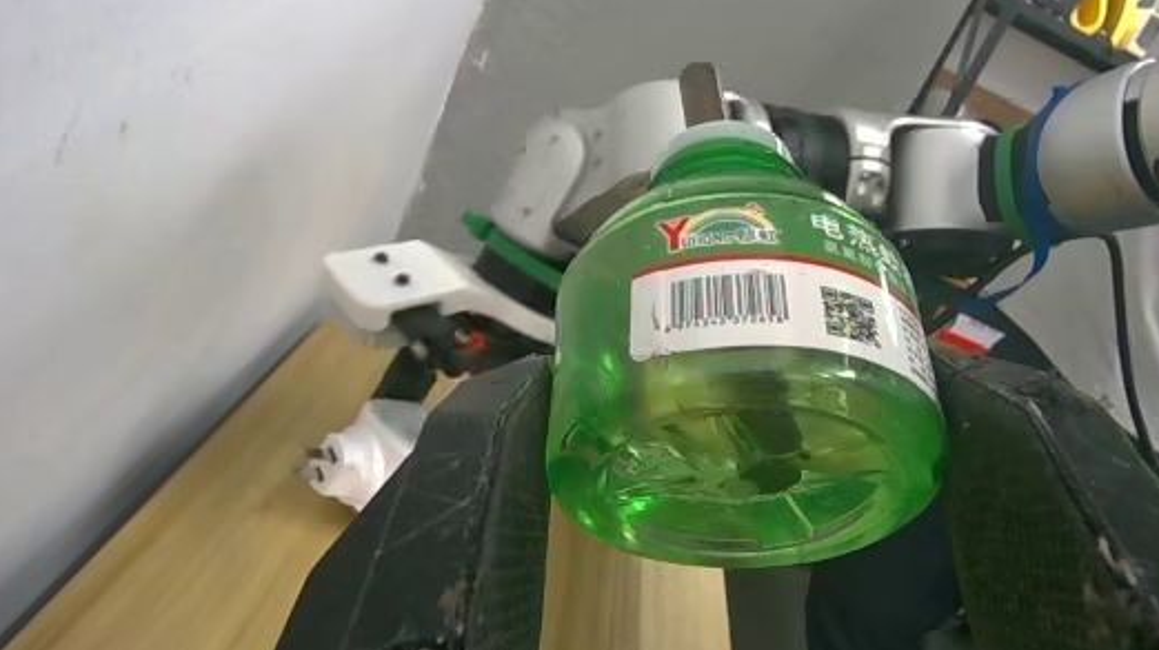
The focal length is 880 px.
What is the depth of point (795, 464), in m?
0.092
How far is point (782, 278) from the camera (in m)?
0.089
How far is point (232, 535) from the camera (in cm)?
37.0
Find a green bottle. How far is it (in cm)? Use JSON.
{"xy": [744, 411], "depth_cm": 8.5}
